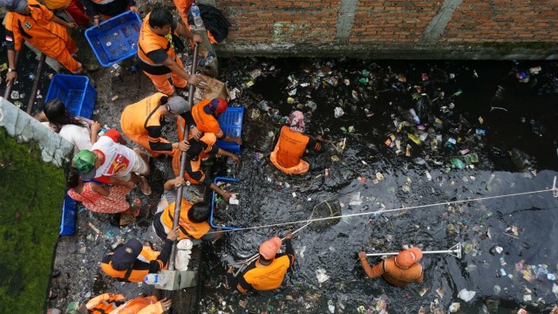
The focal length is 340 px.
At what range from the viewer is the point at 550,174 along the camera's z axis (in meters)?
5.35

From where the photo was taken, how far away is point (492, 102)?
19.3ft

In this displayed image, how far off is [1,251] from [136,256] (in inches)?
57.3

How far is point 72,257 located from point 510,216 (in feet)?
21.3

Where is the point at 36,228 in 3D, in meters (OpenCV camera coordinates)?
(-1.91, 0.57, 2.71)

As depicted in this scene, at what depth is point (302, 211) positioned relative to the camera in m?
5.32

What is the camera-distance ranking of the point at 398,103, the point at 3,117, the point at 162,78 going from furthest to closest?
1. the point at 398,103
2. the point at 162,78
3. the point at 3,117

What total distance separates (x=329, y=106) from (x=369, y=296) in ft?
10.1

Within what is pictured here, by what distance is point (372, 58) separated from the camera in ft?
20.5

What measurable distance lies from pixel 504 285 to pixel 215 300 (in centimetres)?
409

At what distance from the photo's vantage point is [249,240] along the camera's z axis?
5223 mm

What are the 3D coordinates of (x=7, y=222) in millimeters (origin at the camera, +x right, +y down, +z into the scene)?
(-1930, 468, 2445)

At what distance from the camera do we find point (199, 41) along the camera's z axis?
5.11 m

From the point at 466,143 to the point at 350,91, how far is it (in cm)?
209

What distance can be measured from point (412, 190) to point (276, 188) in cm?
211

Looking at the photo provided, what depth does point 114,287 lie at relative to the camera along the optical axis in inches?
189

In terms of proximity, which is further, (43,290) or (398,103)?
(398,103)

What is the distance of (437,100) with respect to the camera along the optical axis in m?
5.91

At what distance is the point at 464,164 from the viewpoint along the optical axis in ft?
17.9

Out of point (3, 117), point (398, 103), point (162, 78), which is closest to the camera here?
point (3, 117)

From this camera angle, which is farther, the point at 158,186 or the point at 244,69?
the point at 244,69

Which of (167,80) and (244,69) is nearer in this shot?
(167,80)

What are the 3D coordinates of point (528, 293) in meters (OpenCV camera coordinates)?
(3.47, 1.89, 4.78)
